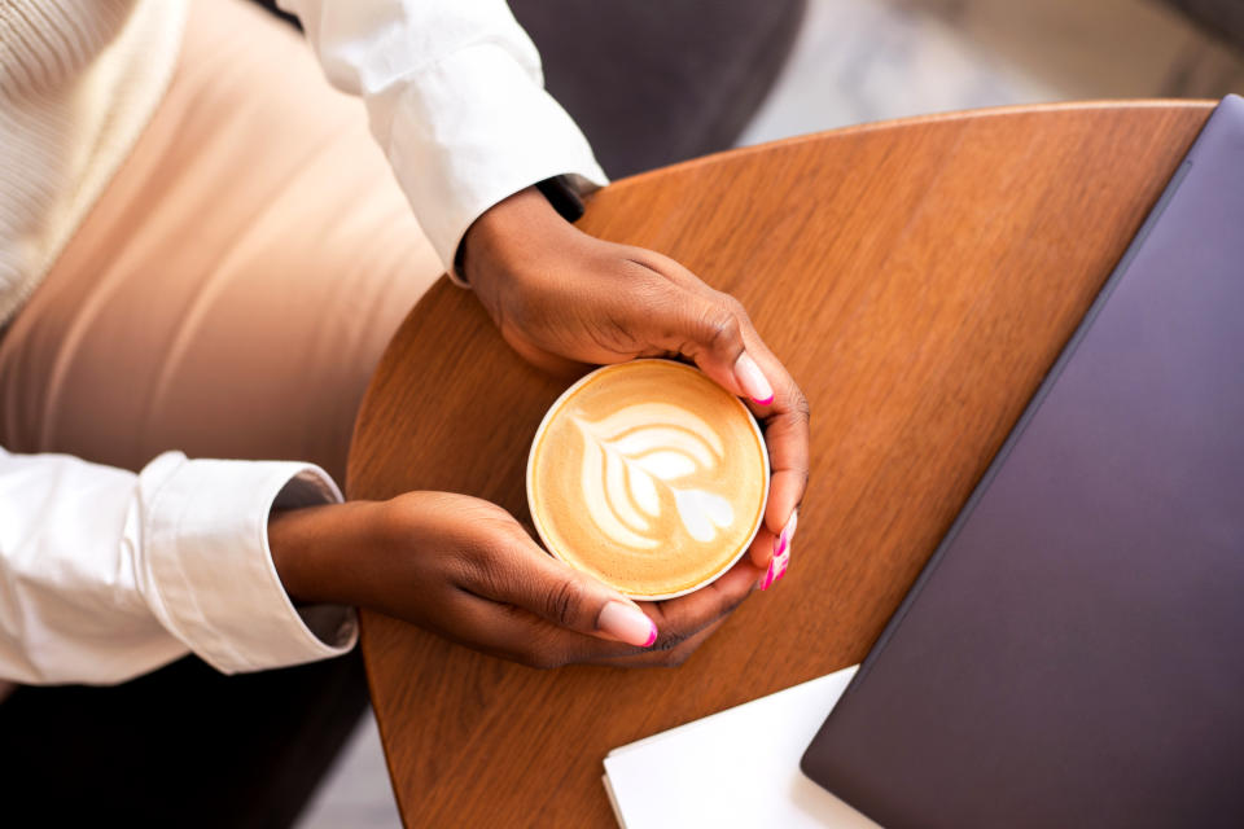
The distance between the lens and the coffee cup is 43 cm.
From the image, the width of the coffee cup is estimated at 10 cm.
